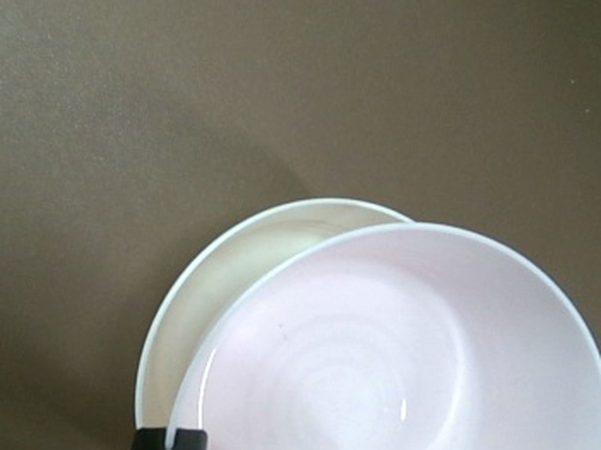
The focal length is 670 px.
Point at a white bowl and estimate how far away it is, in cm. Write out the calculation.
Location: (209, 266)
Opposite edges: (135, 379), (348, 199)
Size in the image = sqrt((348 - 135)^2 + (379 - 199)^2) = 279 px
Real size: about 10.0 cm
Distance from the camera = focal length * real size / size in the image = 670 * 10.0 / 279 = 24.0 cm
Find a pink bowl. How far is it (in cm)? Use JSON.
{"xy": [394, 399], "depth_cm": 20.4}
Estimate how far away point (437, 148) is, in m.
0.257
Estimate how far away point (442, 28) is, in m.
0.256
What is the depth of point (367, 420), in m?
0.204
